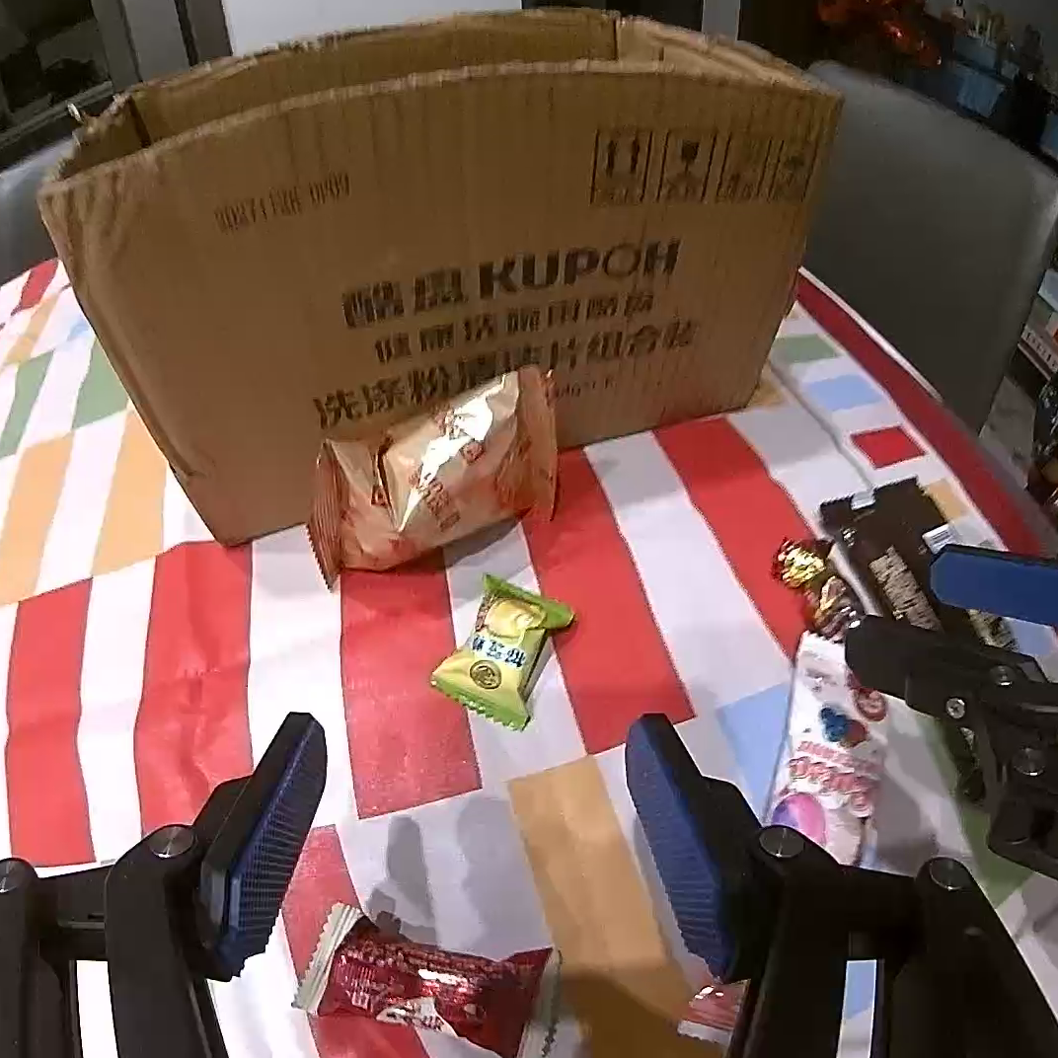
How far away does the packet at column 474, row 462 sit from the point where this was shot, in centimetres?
16.7 cm
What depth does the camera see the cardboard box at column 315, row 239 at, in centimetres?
12.9 cm
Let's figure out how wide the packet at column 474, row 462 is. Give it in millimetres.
39 mm
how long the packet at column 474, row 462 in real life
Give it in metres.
0.078 m
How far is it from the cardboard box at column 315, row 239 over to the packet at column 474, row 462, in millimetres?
74 mm
